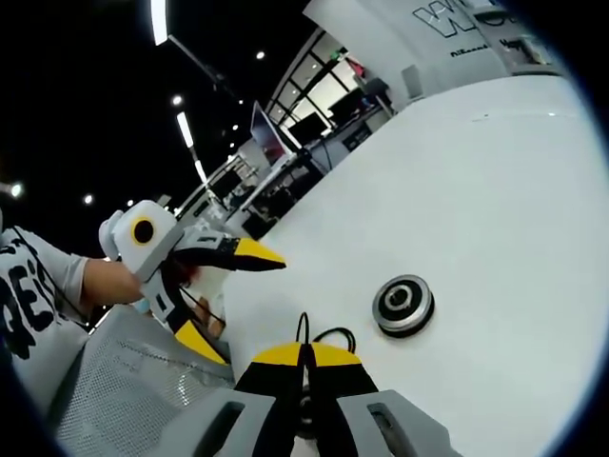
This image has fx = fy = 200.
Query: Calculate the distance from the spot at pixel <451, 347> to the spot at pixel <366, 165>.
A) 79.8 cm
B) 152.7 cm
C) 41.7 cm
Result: C
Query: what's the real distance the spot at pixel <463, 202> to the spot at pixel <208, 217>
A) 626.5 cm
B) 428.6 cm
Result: B
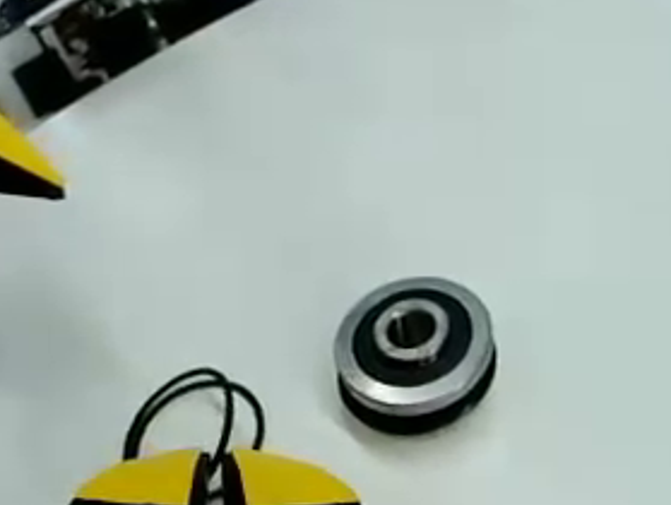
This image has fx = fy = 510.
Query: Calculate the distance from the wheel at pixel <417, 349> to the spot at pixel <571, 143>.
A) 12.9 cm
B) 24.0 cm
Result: A
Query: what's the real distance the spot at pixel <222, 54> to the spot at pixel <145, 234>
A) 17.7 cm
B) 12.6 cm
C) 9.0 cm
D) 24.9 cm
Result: D
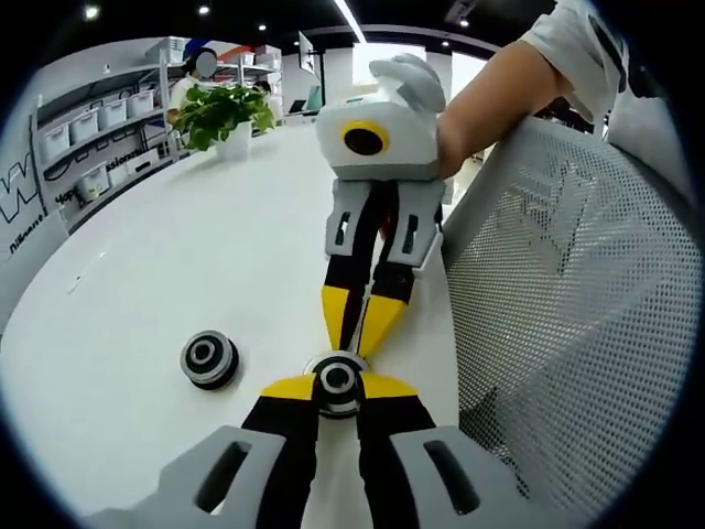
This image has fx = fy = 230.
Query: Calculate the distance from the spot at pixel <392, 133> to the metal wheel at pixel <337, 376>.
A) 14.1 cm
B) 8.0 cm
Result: A
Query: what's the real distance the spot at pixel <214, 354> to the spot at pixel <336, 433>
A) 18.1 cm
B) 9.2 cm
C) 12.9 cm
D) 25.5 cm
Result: B
